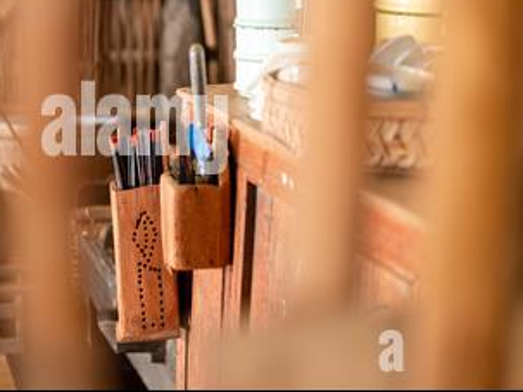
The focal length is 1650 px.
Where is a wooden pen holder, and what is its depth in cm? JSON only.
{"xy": [142, 268], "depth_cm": 270.9}
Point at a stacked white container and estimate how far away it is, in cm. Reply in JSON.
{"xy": [264, 6], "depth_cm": 266.3}
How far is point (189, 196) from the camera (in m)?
2.544
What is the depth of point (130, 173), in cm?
270.0
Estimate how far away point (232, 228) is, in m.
2.613
